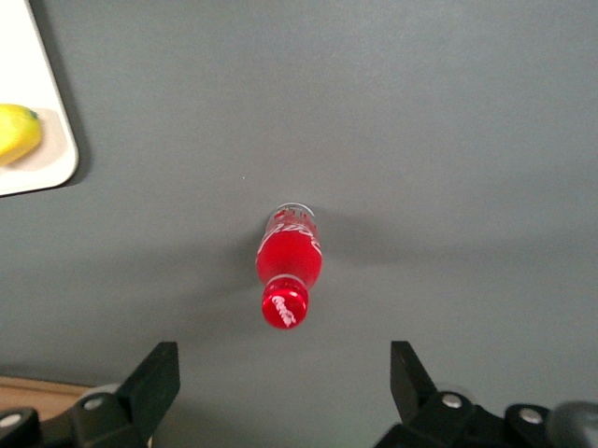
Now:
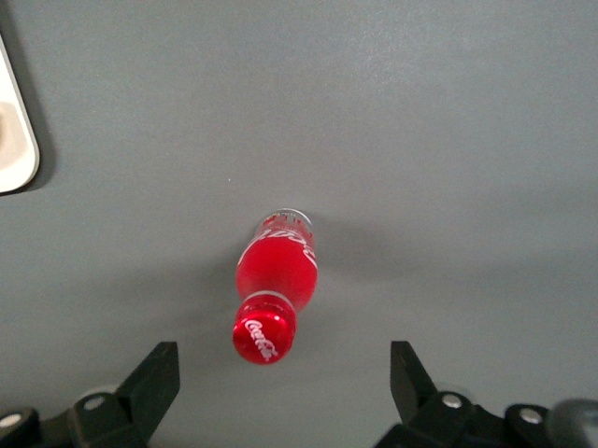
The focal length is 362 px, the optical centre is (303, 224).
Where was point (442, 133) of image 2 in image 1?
[430, 138]
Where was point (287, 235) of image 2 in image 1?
[297, 229]
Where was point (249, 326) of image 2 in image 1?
[274, 300]
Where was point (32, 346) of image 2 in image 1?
[72, 319]
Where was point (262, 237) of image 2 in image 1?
[277, 230]
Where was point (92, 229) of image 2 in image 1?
[123, 219]
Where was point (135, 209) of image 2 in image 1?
[162, 202]
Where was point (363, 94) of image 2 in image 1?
[361, 104]
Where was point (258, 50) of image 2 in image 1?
[269, 65]
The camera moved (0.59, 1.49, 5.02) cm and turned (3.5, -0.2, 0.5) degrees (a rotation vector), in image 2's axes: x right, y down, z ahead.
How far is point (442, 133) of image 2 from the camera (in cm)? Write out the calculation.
In image 1: (430, 138)
Lens distortion: small
With the camera's turn undone = (430, 138) rotated by (-3.5, 0.2, -0.5) degrees = (429, 160)
Parallax in y = 160 − 133 = 27 px
Pixels from centre = 160 − 224 = -64 px
Depth = (focal length × move down − pixels from centre × move ahead) ÷ parallax = (362 × 1.49 − (-64) × 5.02) ÷ 27 = (539.38 − (-321.28)) ÷ 27 = 860.66 ÷ 27 = 31.9 cm
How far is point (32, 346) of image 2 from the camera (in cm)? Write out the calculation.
In image 1: (72, 319)
Lens distortion: small
With the camera's turn undone = (72, 319) rotated by (-3.5, 0.2, -0.5) degrees = (71, 345)
Parallax in x = 71 − 32 = 39 px
Pixels from centre = 71 − 303 = -232 px
Depth = (focal length × move right − pixels from centre × move ahead) ÷ parallax = (362 × 0.59 − (-232) × 5.02) ÷ 39 = (213.58 − (-1164.64)) ÷ 39 = 1378.22 ÷ 39 = 35.3 cm
